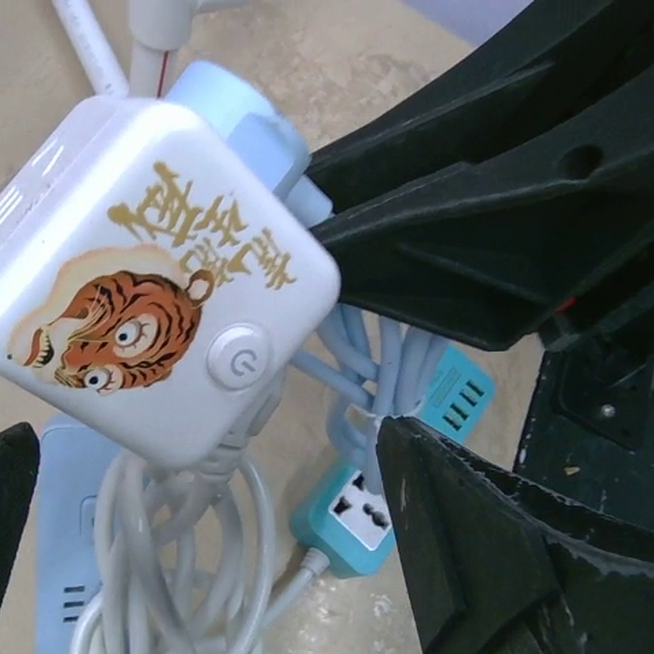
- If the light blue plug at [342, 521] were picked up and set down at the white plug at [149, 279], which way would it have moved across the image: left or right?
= left
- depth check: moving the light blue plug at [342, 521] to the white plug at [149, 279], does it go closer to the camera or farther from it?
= closer
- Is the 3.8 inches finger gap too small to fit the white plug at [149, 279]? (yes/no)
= no
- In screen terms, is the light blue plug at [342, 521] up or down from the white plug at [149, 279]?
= down
